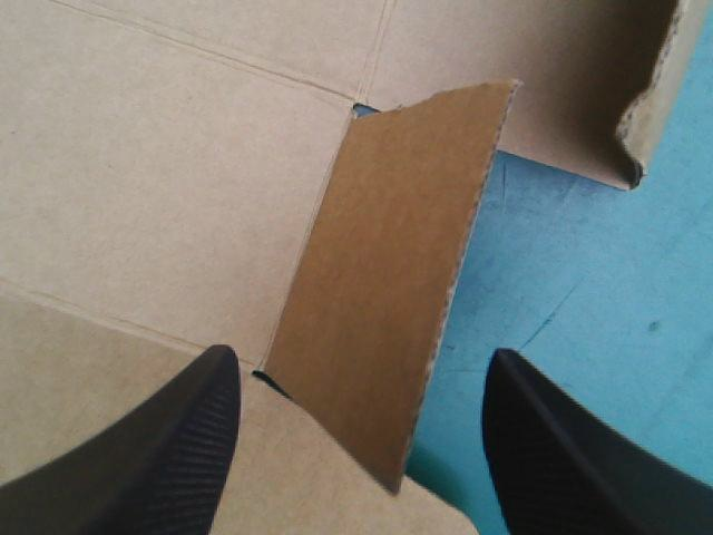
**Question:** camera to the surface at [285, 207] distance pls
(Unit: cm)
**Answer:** 20.3cm

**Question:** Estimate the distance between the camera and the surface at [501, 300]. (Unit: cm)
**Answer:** 20.3cm

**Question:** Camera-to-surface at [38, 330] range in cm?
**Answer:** 21.4cm

